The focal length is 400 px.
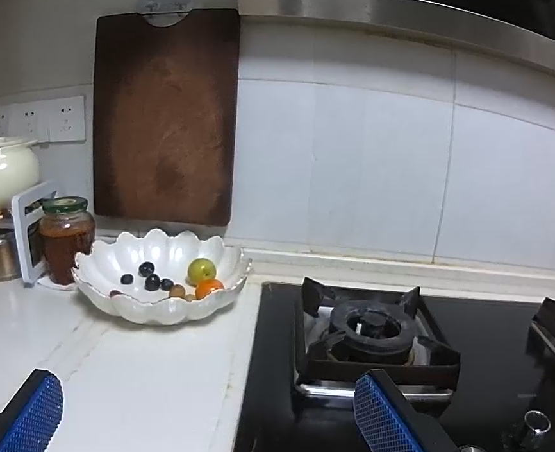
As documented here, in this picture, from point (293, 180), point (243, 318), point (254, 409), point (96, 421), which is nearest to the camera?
point (96, 421)

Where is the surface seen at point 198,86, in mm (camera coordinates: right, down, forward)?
(-129, -241, 645)

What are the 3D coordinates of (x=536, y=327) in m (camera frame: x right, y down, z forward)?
(0.476, 0.164, 0.583)

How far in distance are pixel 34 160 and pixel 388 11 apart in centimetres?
67.7

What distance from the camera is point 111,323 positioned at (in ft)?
1.737

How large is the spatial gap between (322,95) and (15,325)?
2.072 feet

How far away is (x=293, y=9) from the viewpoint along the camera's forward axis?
54.6 centimetres

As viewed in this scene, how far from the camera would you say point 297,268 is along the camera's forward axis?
0.751 m

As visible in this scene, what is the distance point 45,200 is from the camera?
0.657 m

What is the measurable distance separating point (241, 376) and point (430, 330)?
0.269m

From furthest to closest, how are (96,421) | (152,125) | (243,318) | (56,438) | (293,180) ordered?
(293,180), (152,125), (243,318), (96,421), (56,438)

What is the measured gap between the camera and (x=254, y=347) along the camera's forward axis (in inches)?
20.15

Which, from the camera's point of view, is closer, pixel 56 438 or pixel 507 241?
pixel 56 438

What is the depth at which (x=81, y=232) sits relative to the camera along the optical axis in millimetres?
612

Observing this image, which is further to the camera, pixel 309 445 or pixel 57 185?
pixel 57 185

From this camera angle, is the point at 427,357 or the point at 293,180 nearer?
the point at 427,357

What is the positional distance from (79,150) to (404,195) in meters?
0.636

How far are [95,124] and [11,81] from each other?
0.249m

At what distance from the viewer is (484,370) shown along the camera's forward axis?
0.484 m

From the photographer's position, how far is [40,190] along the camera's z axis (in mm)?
624

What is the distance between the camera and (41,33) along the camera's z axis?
0.635 m

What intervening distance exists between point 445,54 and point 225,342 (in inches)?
24.61

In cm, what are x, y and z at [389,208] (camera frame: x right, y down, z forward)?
(21.2, -3.5, 72.7)
